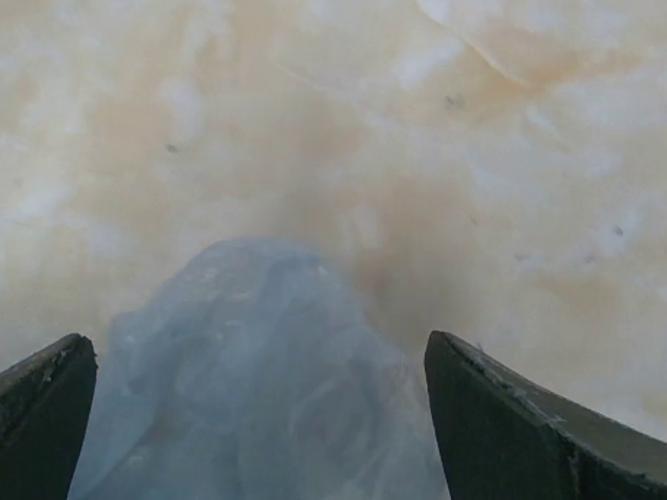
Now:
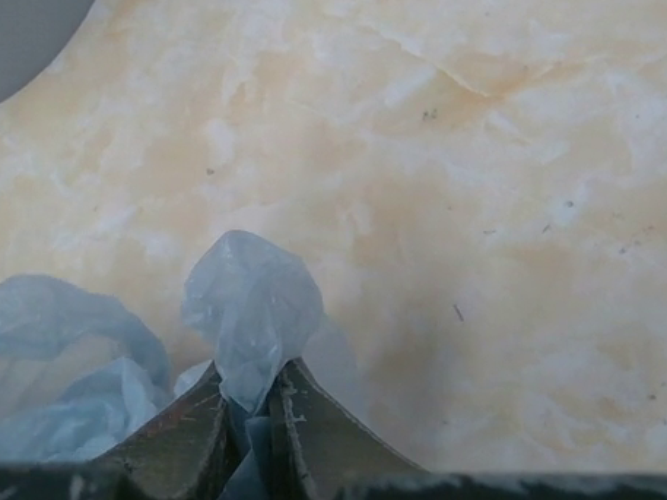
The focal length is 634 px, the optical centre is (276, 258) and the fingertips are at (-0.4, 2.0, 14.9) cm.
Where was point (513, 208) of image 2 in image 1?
[551, 229]
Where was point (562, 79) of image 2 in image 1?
[616, 73]
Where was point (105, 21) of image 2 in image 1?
out of view
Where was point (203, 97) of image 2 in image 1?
[160, 46]
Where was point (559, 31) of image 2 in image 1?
[615, 10]
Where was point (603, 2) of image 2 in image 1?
out of view
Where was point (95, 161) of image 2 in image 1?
[15, 119]
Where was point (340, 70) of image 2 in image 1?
[342, 31]
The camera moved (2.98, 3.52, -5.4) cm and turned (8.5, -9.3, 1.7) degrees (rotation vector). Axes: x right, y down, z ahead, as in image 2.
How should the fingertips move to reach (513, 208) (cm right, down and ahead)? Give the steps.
Same point in image 1: (551, 229)
Lens distortion: small
Corrected for the turn = (551, 229) rotated by (-8.5, 9.3, -1.7) degrees = (685, 315)
Disparity in x = 685 − 513 = 172 px
Pixels from centre = 685 − 276 = 409 px
Depth = (focal length × move right − pixels from centre × move ahead) ÷ disparity = (634 × 2.98 − 409 × (-5.4)) ÷ 172 = (1889.32 − (-2208.6)) ÷ 172 = 4097.92 ÷ 172 = 23.8 cm
Right of the camera = (x − centre x) × depth ÷ focal length = (513 − 276) × 23.8 ÷ 634 = 8.9 cm
Down from the camera = (y − centre y) × depth ÷ focal length = (208 − 258) × 23.8 ÷ 634 = -1.9 cm
Offset = (right, down, depth) − fingertips = (8.9, -1.9, 23.8) − (-0.4, 2.0, 14.9) = (9.3, -3.9, 8.9) cm
Would closing now pinch that exact spot? no
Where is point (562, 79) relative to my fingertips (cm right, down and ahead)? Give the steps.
Same point in image 1: (616, 73)
Lens distortion: small
Corrected for the turn = (616, 73) rotated by (-8.5, 9.3, -1.7) degrees = (742, 145)
Disparity in x = 742 − 562 = 180 px
Pixels from centre = 742 − 276 = 466 px
Depth = (focal length × move right − pixels from centre × move ahead) ÷ disparity = (634 × 2.98 − 466 × (-5.4)) ÷ 180 = (1889.32 − (-2516.4)) ÷ 180 = 4405.72 ÷ 180 = 24.5 cm
Right of the camera ≈ 11.2 cm
Down from the camera ≈ -7.0 cm
Offset = (right, down, depth) − fingertips = (11.2, -7.0, 24.5) − (-0.4, 2.0, 14.9) = (11.6, -9.0, 9.6) cm
Would closing now pinch that exact spot? no
